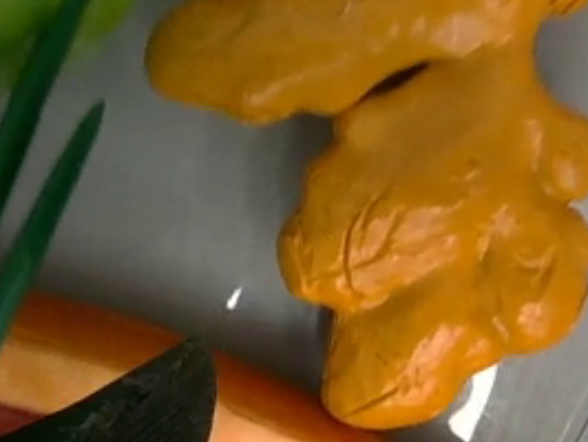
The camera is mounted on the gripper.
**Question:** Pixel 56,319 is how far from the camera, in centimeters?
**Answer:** Roughly 19.5 cm.

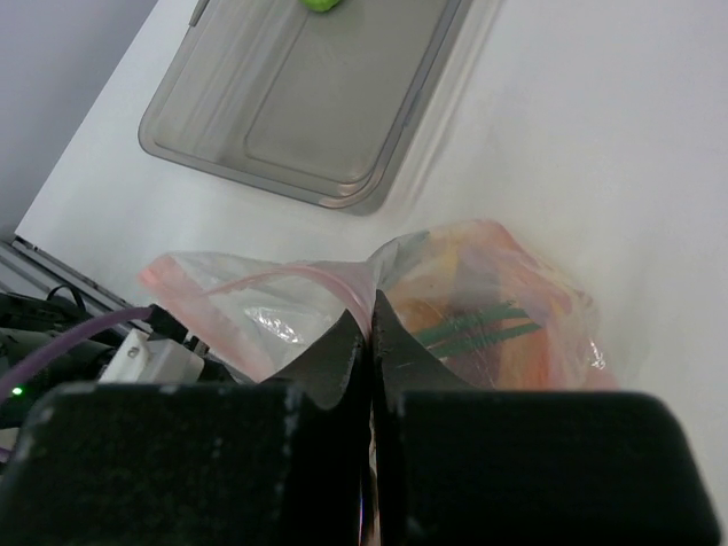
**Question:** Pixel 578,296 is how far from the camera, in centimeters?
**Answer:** Roughly 39.2 cm.

